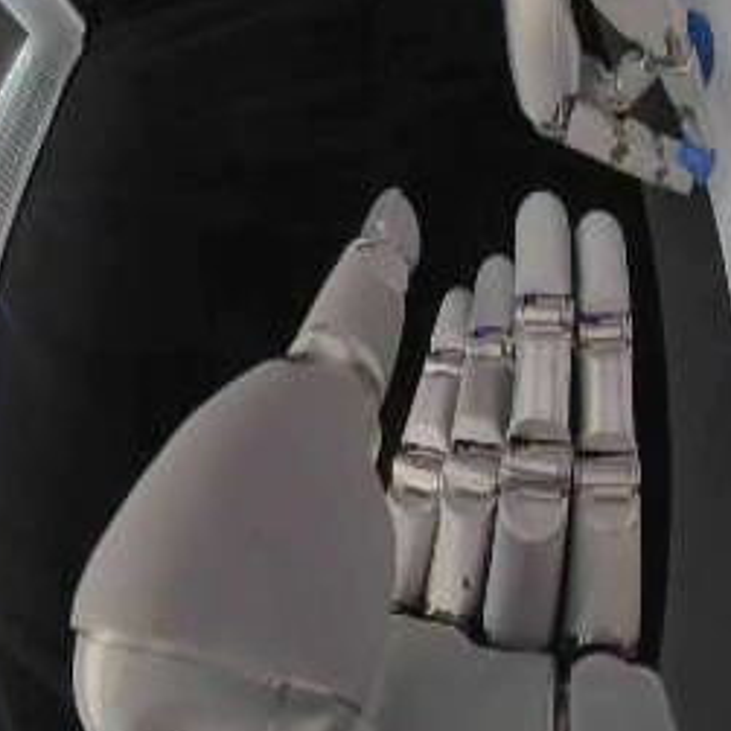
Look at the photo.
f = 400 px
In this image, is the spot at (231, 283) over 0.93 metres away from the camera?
no
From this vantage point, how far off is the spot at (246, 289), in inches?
26.4 inches
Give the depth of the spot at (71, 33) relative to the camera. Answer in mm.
1103 millimetres
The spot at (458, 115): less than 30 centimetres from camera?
no
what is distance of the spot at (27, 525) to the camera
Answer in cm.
69.5 centimetres
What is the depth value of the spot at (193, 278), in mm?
709 millimetres
